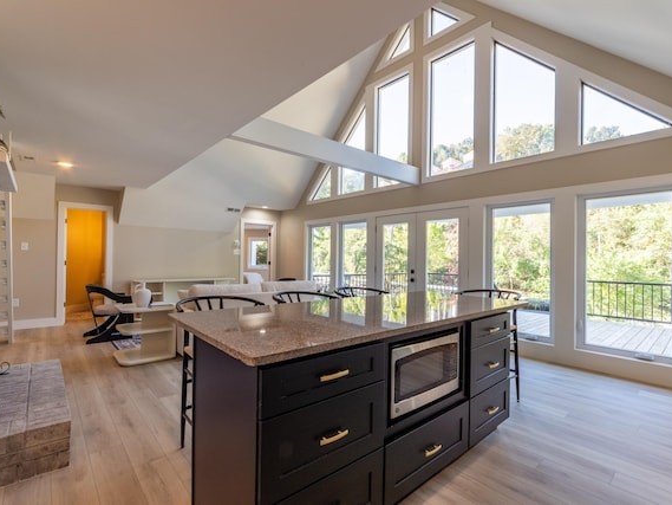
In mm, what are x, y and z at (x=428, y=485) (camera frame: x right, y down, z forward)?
(483, 1226, 1795)

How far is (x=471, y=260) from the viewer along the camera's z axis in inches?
186

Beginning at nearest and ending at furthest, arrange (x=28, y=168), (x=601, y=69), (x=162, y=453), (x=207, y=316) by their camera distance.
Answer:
(x=207, y=316)
(x=162, y=453)
(x=601, y=69)
(x=28, y=168)

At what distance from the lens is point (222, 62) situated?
198cm

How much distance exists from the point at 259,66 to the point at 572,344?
13.7 feet

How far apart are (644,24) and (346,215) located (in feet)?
15.1

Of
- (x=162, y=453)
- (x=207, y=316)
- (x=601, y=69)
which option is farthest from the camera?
(x=601, y=69)

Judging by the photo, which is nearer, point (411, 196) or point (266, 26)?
point (266, 26)

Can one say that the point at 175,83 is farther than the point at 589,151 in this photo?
No

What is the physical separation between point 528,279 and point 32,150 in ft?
19.7

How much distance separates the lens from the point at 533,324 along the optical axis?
4.30 m

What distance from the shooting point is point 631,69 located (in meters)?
3.57

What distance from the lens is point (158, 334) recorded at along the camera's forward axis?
151 inches

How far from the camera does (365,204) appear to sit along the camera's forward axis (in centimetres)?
628

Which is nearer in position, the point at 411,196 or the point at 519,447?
the point at 519,447

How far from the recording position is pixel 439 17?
5.48 m

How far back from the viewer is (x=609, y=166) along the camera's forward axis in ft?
12.0

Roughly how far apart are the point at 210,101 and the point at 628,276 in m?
4.42

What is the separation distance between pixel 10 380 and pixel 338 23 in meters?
3.28

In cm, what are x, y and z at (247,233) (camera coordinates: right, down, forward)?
(-277, -59, 1050)

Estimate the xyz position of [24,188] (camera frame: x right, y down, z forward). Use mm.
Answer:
(-4510, -921, 4790)

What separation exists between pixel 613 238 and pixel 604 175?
0.68 meters

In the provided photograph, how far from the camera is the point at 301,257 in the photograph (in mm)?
7698
